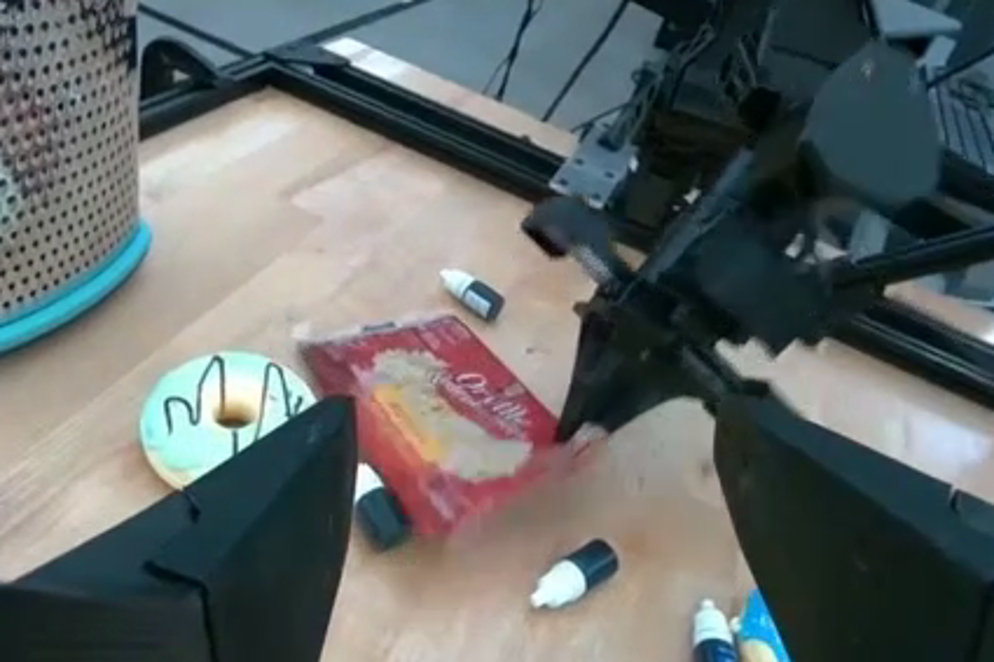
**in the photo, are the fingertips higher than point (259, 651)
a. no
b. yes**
b

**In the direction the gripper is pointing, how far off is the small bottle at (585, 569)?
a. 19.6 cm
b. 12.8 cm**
a

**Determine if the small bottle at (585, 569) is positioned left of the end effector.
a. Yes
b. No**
b

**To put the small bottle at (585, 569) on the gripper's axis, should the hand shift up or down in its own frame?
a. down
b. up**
a

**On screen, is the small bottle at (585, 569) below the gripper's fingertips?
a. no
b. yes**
b

